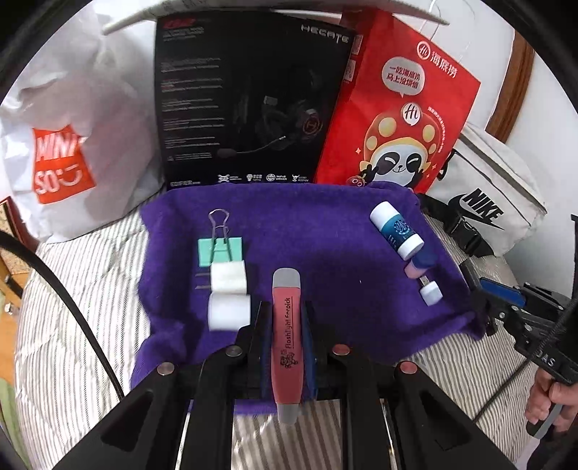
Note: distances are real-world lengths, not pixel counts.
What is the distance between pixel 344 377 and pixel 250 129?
25.1 cm

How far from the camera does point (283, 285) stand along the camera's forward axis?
0.415 feet

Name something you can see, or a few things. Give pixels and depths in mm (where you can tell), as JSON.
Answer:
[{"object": "purple towel", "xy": [318, 235], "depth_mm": 255}, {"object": "green binder clip", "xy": [219, 250], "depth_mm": 202}, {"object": "white Miniso bag", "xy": [61, 137]}, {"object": "black Hecate box", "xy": [249, 105], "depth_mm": 202}, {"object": "red panda bag", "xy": [401, 119], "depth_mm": 227}, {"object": "pink flashlight stick", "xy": [286, 336], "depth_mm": 111}]

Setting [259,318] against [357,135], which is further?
[357,135]

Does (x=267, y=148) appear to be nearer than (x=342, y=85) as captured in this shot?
No

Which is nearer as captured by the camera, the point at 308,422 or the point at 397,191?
the point at 308,422

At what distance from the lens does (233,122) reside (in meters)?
0.214

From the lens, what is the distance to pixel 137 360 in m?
0.117

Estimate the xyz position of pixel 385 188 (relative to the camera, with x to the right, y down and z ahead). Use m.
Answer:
(0.146, -0.091, 0.292)

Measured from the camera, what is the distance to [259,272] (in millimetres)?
212

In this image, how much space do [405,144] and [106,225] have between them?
42.1 centimetres

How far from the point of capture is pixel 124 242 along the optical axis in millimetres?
210

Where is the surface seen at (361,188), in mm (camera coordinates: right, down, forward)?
(103, -84, 278)

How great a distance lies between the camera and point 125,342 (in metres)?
0.148

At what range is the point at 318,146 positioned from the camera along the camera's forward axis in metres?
0.264

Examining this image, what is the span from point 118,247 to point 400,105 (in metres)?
0.387

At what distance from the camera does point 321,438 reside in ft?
0.422

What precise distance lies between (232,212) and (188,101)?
0.453ft
